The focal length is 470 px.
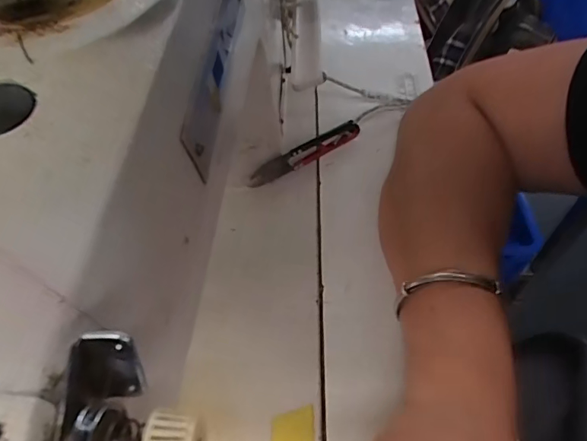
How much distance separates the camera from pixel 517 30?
0.650 m

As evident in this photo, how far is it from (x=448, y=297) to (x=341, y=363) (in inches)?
3.40

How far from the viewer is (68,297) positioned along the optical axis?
3.83 inches

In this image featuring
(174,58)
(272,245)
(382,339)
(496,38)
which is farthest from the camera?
(496,38)

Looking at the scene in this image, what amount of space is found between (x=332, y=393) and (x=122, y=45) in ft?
0.769

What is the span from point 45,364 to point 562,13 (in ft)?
2.678

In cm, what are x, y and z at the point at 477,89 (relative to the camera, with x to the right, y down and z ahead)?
(12.1, -8.7, 31.2)

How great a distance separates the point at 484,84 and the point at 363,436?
236mm

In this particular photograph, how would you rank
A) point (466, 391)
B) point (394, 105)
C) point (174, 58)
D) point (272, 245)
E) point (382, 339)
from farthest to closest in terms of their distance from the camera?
1. point (394, 105)
2. point (272, 245)
3. point (382, 339)
4. point (466, 391)
5. point (174, 58)

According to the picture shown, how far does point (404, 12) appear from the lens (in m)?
0.545

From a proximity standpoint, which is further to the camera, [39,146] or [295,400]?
[295,400]

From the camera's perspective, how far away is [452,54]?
0.647 meters

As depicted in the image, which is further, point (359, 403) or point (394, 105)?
point (394, 105)

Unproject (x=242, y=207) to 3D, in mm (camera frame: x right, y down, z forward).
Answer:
(-40, -10, 369)

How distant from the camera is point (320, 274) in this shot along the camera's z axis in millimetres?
342

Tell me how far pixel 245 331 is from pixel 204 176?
0.187m

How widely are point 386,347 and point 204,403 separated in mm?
121

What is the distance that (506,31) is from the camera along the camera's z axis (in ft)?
2.108

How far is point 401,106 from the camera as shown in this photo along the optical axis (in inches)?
16.93

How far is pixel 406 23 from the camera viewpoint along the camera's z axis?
0.589 metres

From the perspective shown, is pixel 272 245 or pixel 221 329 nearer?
pixel 221 329

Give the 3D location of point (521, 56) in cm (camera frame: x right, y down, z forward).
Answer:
(14.9, -10.7, 30.9)

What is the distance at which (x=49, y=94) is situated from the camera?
0.123 meters
